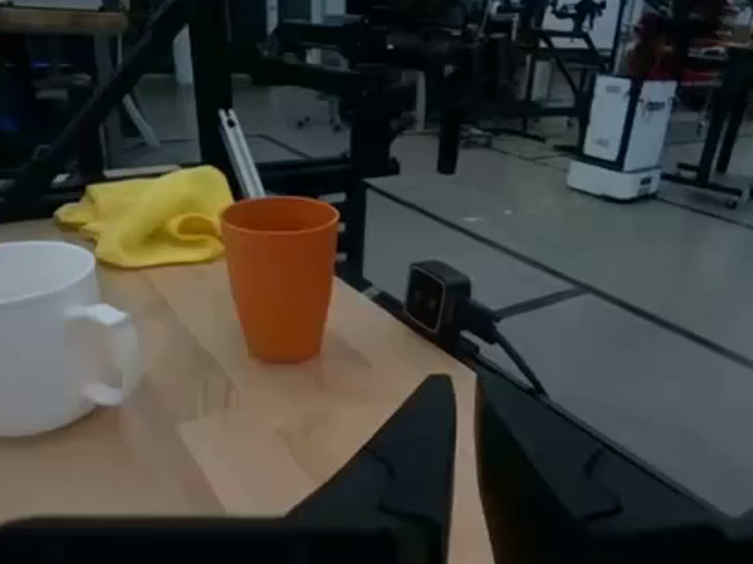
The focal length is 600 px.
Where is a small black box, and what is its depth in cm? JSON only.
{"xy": [438, 299], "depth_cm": 45.2}
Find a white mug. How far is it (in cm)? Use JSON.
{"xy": [4, 337], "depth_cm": 29.9}
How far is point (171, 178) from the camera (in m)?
0.64
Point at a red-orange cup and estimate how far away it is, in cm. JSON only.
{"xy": [279, 271], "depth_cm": 38.6}
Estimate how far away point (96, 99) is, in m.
0.67
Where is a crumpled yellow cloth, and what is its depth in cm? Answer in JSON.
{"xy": [151, 211], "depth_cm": 60.1}
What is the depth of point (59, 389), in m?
0.33
